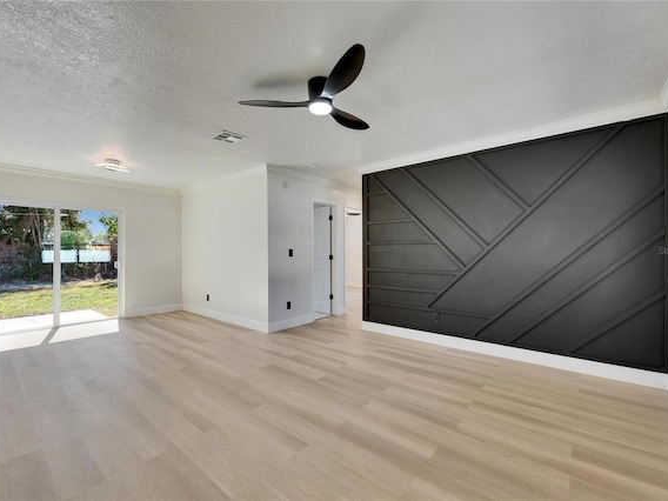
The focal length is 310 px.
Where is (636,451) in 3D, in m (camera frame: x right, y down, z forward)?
(1.87, 1.24, 1.95)

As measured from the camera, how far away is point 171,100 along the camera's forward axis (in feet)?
8.46

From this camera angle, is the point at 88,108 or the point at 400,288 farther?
the point at 400,288

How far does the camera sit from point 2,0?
151cm

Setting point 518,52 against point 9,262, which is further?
point 9,262

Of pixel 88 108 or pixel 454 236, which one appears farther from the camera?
pixel 454 236

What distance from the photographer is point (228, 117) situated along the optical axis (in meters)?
2.93

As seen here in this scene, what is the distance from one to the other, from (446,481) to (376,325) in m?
3.06

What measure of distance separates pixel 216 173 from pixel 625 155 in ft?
17.0

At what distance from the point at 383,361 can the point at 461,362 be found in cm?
85

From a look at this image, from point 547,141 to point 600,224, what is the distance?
1.00 meters

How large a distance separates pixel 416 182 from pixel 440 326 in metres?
1.97

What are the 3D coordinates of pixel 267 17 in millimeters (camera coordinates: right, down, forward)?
(-370, -1297, 1686)

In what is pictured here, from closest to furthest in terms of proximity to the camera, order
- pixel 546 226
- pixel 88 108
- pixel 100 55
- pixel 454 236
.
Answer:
pixel 100 55, pixel 88 108, pixel 546 226, pixel 454 236

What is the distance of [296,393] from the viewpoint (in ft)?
8.77

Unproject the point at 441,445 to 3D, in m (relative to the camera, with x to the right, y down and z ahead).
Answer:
(0.69, 1.25, 1.98)

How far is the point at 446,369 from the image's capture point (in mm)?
3224

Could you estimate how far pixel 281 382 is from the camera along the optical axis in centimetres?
289

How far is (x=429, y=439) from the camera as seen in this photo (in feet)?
6.68

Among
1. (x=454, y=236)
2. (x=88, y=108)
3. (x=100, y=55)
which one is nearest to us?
(x=100, y=55)

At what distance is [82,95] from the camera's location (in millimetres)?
2455

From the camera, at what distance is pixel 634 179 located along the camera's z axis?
291 cm

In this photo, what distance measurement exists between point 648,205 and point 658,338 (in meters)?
1.19
